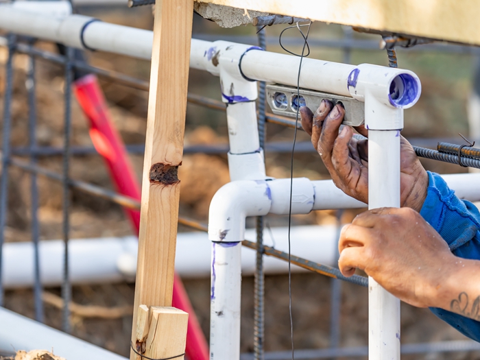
Operator: In this image, which is closer: the pvc elbow fitting near (385, 85) or the horizontal rebar near (308, 265)?
Robot: pvc elbow fitting
Operator: What's your best estimate of how long the pvc elbow fitting near (385, 85) is (cm)?
Robot: 11
Operator: Grasp planning: width of the white pvc pipe near (378, 200) (cm)?
Robot: 5
Operator: Before the grasp: does the pvc elbow fitting near (385, 85) fit within a 9.6 cm grip aperture?
Robot: yep
